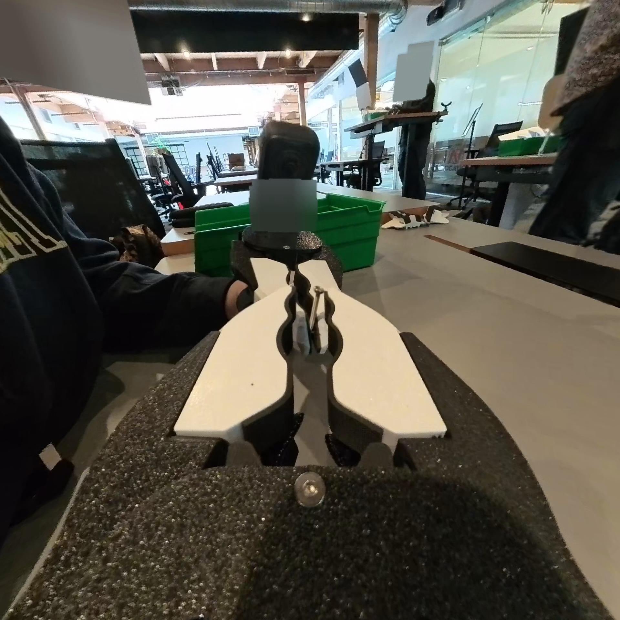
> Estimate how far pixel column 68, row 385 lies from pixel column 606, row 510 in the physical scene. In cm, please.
35.1 cm.
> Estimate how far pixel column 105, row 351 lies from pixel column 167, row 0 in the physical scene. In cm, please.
509.4 cm.
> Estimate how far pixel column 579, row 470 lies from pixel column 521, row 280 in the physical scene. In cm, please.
28.7 cm.
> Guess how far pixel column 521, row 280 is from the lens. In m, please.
0.365 m.
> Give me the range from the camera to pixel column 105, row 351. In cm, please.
27.7 cm.
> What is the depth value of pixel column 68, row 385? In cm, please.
20.1 cm.
